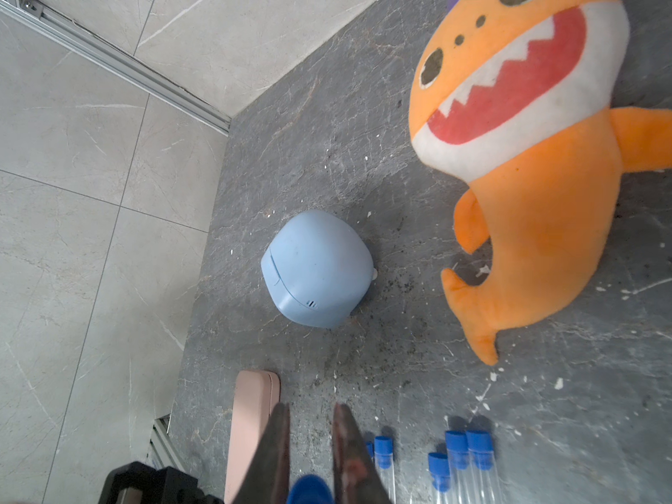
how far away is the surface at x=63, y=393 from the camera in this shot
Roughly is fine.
About 518 mm.
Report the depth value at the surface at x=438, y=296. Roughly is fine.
About 255 mm.
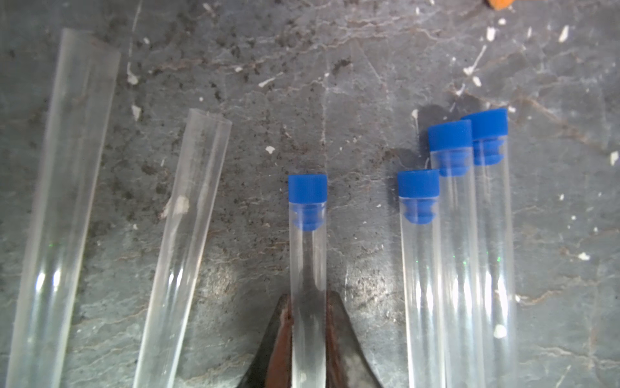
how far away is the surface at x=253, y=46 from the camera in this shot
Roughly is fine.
About 91 mm.
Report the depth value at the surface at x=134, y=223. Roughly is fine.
About 91 mm.
